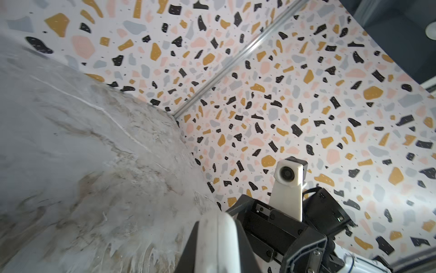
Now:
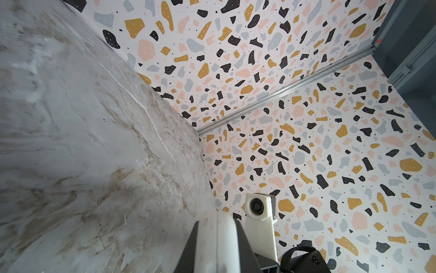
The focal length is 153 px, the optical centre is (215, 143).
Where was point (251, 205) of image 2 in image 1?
moved
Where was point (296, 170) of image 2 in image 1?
[272, 126]
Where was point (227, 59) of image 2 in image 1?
[175, 32]
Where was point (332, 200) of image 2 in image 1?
[307, 145]
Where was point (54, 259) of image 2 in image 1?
[39, 264]
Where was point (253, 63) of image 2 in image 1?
[204, 29]
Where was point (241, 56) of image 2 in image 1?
[190, 24]
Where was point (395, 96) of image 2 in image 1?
[354, 26]
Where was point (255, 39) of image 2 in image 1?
[198, 2]
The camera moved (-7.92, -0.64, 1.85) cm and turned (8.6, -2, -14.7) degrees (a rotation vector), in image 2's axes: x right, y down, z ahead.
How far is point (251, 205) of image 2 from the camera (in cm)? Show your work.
Match in image 1: it moved, so can't triangulate
Depth ≈ 23.1 cm
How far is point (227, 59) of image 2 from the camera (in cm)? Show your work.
Match in image 1: (175, 32)
Lens distortion: small, but non-square pixels can throw off triangulation
Depth ≈ 57.6 cm
